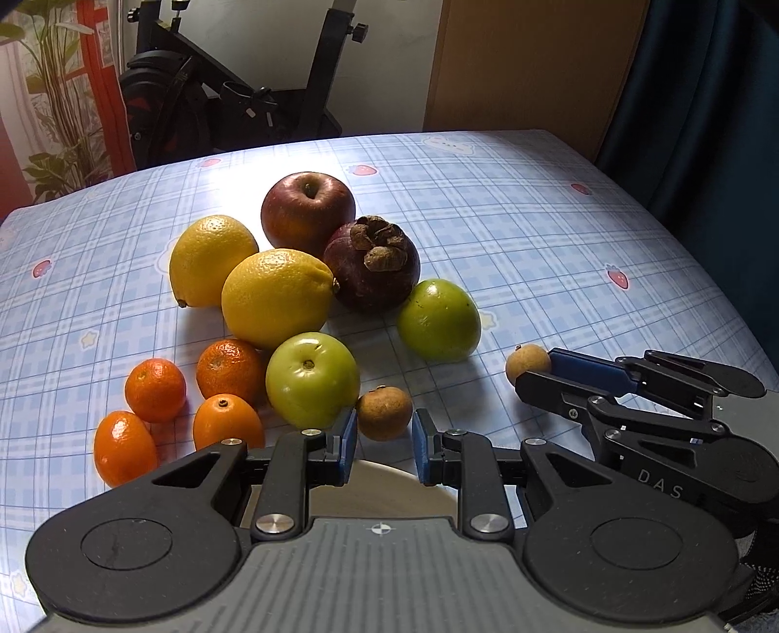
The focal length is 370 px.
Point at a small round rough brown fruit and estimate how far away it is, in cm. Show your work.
Pixel: (385, 409)
Edges: (382, 385), (387, 440)
Size in the image = √((387 - 382)² + (440 - 385)²) = 55 px
Physical size ≈ 2.4 cm
Depth = focal length · physical size / size in the image = 370 · 2.4 / 55 = 16.1 cm
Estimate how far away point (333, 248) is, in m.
0.21
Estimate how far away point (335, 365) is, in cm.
16.8
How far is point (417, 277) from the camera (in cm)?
21.7
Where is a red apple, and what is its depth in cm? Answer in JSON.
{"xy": [306, 205], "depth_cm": 22.0}
